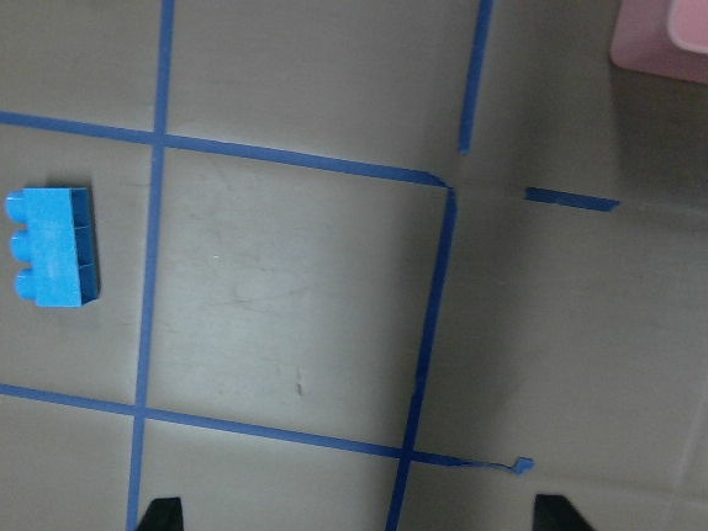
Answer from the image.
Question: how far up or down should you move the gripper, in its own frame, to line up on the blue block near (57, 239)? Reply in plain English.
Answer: The TCP, moving up or down in the end effector's frame to center on the blue block near (57, 239), needs to go 0.070 m up.

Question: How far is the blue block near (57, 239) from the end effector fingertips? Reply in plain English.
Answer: The blue block near (57, 239) is located 0.384 m from the end effector's fingertips.

